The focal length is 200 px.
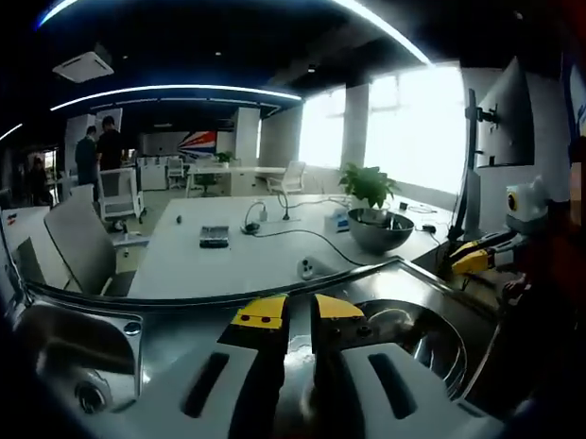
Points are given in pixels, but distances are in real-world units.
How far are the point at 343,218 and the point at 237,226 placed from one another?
1.619 ft

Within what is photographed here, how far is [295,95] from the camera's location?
4303 mm

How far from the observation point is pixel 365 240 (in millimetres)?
680

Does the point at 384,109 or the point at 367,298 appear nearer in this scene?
the point at 367,298

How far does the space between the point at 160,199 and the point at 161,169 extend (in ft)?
4.11

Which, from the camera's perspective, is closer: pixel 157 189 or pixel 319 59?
pixel 319 59

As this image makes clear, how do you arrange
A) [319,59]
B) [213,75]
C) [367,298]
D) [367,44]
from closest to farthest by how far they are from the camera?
[367,298] → [367,44] → [319,59] → [213,75]

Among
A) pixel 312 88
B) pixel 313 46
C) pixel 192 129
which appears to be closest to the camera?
pixel 313 46

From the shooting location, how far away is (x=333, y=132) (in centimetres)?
385.7

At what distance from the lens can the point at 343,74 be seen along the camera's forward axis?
3.17 m

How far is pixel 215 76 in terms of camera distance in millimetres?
3079

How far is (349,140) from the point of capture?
346.8 centimetres

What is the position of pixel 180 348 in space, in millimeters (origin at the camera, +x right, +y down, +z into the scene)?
(-178, 209, 231)

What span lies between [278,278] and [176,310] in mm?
294

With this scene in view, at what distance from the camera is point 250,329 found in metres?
0.08

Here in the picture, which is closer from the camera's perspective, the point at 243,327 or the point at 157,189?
the point at 243,327

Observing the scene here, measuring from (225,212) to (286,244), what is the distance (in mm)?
481

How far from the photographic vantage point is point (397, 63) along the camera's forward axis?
6.913 feet

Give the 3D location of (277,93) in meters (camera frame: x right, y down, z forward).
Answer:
(-0.390, -3.010, 4.117)

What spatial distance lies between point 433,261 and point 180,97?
5.62m

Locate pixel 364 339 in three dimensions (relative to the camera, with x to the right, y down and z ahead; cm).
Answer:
(2.8, 4.9, 6.6)

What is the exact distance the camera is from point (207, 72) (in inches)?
111.32

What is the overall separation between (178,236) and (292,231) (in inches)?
19.29
